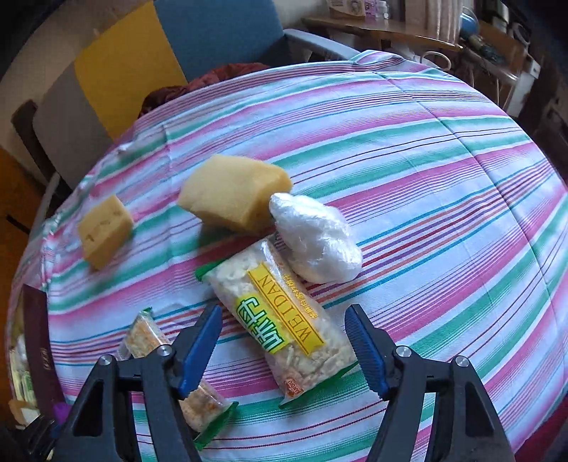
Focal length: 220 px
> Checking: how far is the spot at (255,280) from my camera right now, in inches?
4.9 inches
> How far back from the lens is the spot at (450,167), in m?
0.156 metres
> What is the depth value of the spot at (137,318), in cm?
13.6 centimetres
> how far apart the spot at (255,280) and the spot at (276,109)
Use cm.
21.4 centimetres
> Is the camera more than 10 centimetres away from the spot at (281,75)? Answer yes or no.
yes
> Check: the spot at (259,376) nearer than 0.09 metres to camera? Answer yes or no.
no
